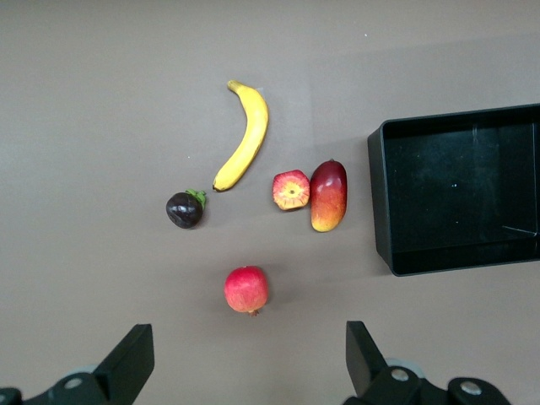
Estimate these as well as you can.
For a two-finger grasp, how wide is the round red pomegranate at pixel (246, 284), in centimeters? 7.5 cm
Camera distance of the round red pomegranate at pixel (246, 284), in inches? 21.7 in
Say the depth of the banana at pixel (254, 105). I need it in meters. 0.543 m
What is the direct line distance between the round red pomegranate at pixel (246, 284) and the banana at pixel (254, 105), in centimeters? 30.1 cm
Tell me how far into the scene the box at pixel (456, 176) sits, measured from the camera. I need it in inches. 23.2 in
